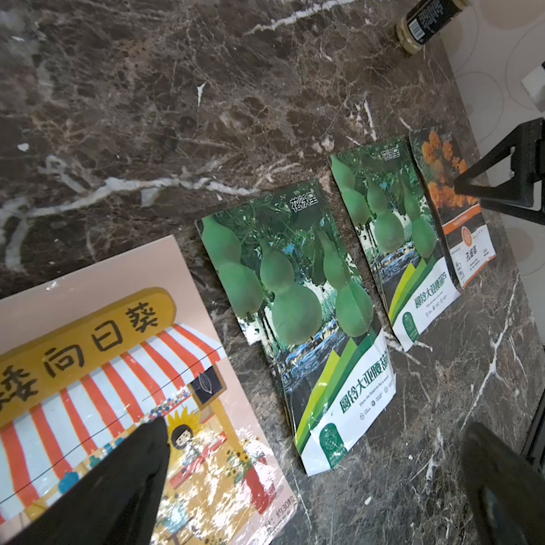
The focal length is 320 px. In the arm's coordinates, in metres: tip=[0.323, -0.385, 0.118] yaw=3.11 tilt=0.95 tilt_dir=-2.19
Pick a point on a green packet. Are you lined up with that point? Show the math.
Green packet: at (287, 273)
Where the gripper would land if lowered vertically: (195, 403)
Error right in the picture ~ 0.054 m
Error up in the picture ~ 0.074 m
Picture right, in the arm's axes = (cos(yaw), sin(yaw)) = (cos(3.11), sin(3.11)) = (-1.000, 0.032)
Picture up, in the arm's axes = (-sin(yaw), cos(yaw)) = (-0.032, -1.000)
Move = error right * picture right + error up * picture up = 0.054 * (-1.000, 0.032) + 0.074 * (-0.032, -1.000) = (-0.056, -0.072) m
New position = tip + move = (0.323, -0.385) + (-0.056, -0.072) = (0.267, -0.457) m
Length of the move = sqrt((-0.056)**2 + (-0.072)**2) = 0.091 m
Lined up (within 0.02 m)? 0.091 >= 0.02, so no
